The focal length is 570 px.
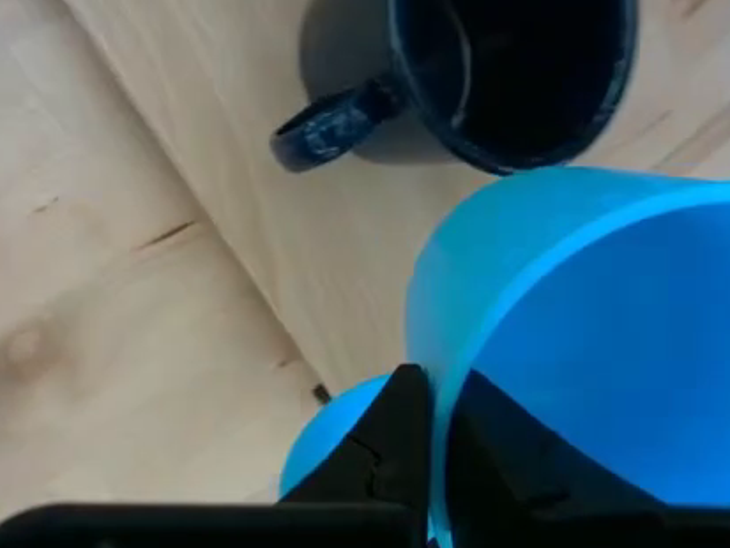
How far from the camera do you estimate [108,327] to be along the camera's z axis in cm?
25.4

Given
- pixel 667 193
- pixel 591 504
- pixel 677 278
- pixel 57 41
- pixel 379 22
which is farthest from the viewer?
pixel 57 41

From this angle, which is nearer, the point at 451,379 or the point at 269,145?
the point at 451,379

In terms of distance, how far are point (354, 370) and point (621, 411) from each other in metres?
0.144

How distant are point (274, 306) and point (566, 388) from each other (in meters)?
0.136

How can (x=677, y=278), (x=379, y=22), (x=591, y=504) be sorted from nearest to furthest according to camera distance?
(x=591, y=504) → (x=677, y=278) → (x=379, y=22)

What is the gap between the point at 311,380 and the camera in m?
0.304

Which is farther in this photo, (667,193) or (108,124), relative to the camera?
(108,124)

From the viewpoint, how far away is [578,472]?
0.063 meters

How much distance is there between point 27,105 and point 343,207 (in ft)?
0.442

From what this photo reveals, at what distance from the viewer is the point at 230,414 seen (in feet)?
0.937

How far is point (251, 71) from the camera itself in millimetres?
232

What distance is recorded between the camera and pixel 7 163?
228 millimetres

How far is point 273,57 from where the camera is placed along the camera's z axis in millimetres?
235

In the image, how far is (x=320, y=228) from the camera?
0.254m

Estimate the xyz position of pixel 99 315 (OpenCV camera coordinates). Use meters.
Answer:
(-0.117, 0.019, 0.251)

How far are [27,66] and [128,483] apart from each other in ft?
0.616

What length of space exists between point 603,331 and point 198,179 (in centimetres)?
16.0

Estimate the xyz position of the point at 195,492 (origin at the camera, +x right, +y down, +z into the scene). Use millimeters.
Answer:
(-85, 110, 283)

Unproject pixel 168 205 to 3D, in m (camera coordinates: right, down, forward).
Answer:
(-0.089, -0.031, 0.259)

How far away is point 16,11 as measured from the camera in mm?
223

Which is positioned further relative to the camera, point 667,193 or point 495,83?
point 495,83

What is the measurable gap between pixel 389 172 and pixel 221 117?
7.9 centimetres
